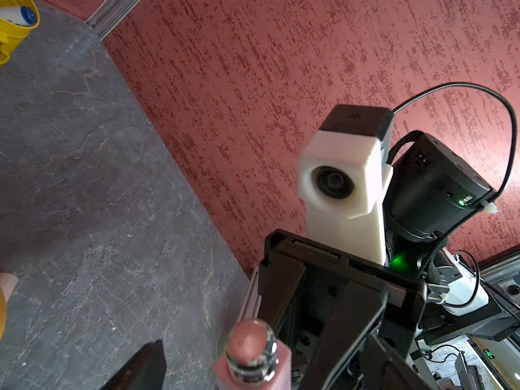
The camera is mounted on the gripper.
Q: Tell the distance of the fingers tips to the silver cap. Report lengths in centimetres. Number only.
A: 1.9
